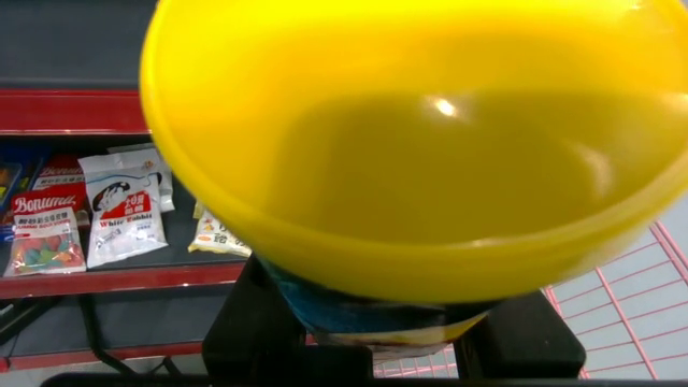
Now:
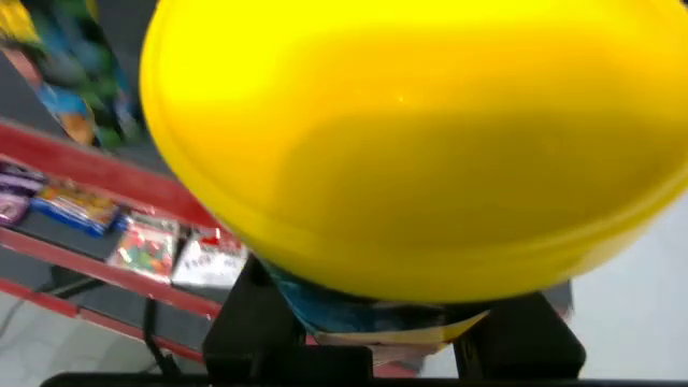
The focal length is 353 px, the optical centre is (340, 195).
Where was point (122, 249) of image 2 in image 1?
[18, 258]
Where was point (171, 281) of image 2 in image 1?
[86, 266]
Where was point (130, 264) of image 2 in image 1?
[33, 268]
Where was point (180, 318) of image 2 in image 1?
[129, 323]
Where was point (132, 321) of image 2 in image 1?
[78, 347]
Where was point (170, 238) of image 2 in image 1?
[68, 225]
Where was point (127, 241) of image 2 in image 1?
[20, 247]
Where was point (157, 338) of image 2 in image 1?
[112, 350]
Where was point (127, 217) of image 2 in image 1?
[12, 226]
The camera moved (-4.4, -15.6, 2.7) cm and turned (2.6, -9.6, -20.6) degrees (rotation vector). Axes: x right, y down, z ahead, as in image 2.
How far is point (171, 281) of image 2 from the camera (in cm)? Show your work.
Match in image 1: (86, 266)
Lens distortion: small
Corrected for the turn = (86, 266) rotated by (-2.6, 9.6, 20.6) degrees = (155, 199)
Shift in y = 199 - 281 = -82 px
Pixels from centre = 199 - 195 = 4 px
Depth = (focal length * move down - pixels from centre * move ahead) / shift = (353 * (-15.6) - 4 * 2.7) / (-82) = (-5506.8 - 10.8) / (-82) = -5517.6 / (-82) = 67.3 cm
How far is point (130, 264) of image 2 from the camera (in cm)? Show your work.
Match in image 1: (33, 268)
Lens distortion: small
Corrected for the turn = (33, 268) rotated by (-2.6, 9.6, 20.6) degrees = (115, 184)
Shift in y = 184 - 264 = -80 px
Pixels from centre = 184 - 195 = -11 px
Depth = (focal length * move down - pixels from centre * move ahead) / shift = (353 * (-15.6) - (-11) * 2.7) / (-80) = (-5506.8 - (-29.7)) / (-80) = -5477.1 / (-80) = 68.5 cm
